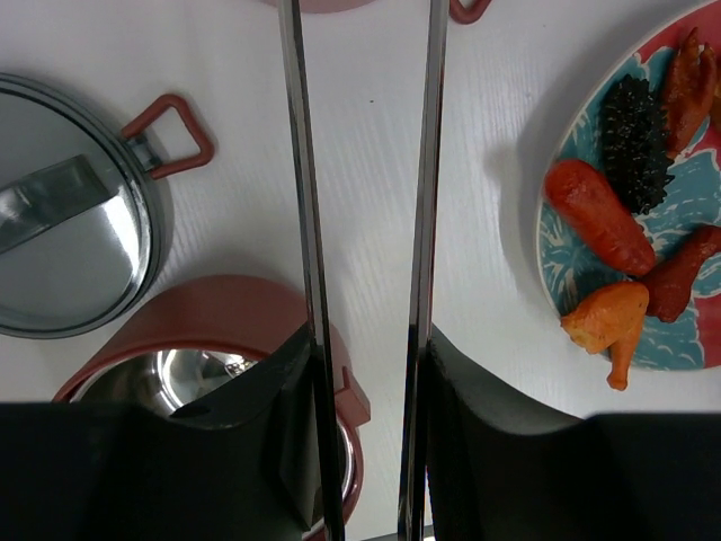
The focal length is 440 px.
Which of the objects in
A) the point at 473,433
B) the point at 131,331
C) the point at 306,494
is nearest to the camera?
the point at 473,433

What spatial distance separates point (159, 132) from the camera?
23.1 cm

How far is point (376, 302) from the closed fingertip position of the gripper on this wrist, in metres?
0.128

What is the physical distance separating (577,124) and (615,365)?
0.484 feet

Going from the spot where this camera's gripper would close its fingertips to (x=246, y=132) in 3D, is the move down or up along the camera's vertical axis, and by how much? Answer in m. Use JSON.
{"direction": "up", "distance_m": 0.094}

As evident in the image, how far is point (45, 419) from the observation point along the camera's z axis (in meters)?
0.034

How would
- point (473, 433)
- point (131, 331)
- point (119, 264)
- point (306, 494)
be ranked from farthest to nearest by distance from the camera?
1. point (119, 264)
2. point (131, 331)
3. point (306, 494)
4. point (473, 433)

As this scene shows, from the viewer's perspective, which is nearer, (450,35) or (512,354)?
(450,35)

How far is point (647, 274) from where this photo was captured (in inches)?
10.38

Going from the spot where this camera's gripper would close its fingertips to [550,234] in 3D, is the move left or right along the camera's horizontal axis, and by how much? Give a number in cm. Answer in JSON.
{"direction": "right", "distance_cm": 10.2}

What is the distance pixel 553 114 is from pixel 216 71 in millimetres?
182

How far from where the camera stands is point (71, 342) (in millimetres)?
272

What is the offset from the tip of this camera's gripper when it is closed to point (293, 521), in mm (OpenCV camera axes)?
(-16, 33, -58)

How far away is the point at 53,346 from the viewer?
27.2 cm

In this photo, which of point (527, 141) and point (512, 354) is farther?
point (512, 354)

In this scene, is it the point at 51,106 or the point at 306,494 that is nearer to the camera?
the point at 306,494

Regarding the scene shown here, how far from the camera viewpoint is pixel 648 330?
11.04 inches

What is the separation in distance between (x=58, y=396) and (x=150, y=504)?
0.180 meters

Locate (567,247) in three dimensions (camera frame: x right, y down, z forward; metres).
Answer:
(0.116, -0.014, 0.254)

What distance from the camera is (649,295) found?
0.857 ft

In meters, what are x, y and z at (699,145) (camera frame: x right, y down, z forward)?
(0.187, -0.071, 0.245)

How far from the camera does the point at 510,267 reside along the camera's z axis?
0.274m

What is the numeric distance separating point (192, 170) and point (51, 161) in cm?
6.7

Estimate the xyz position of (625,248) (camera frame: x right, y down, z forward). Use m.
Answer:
(0.138, -0.012, 0.233)

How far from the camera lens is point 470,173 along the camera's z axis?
251mm

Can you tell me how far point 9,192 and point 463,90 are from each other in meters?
0.225

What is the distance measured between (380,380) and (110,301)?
17.3 centimetres
